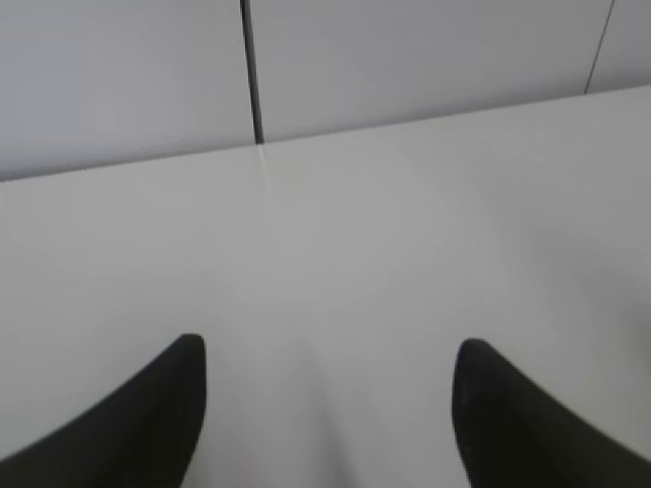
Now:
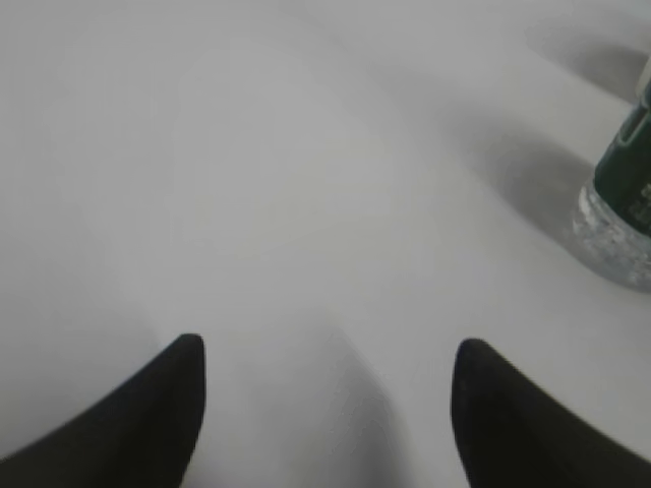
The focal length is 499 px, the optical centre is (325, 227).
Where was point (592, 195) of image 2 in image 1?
out of view
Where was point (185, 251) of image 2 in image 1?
[406, 400]
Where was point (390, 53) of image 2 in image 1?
[581, 238]
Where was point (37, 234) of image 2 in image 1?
[307, 364]
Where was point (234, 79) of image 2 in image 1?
[444, 250]
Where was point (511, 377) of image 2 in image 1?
on the gripper
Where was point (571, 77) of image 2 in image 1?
out of view
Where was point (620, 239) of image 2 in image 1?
out of view
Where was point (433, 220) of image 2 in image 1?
[613, 415]
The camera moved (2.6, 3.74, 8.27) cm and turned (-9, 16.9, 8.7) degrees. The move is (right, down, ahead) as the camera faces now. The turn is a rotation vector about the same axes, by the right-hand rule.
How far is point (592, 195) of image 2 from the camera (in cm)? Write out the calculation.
Match in image 1: out of view, so can't triangulate
Estimated depth ≈ 19.4 cm
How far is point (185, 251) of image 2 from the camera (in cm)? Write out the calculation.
Match in image 1: (406, 400)
Lens distortion: small
With the camera's turn undone = (406, 400) rotated by (9, -16.9, -8.7) degrees = (276, 312)
Disparity in x = 276 - 185 = 91 px
Pixels from centre = 276 - 325 = -49 px
Depth = (focal length · move right - pixels from centre · move ahead) / disparity = (499 · 2.6 - (-49) · 8.27) / 91 = (1297.4 - (-405.23)) / 91 = 1702.63 / 91 = 18.7 cm
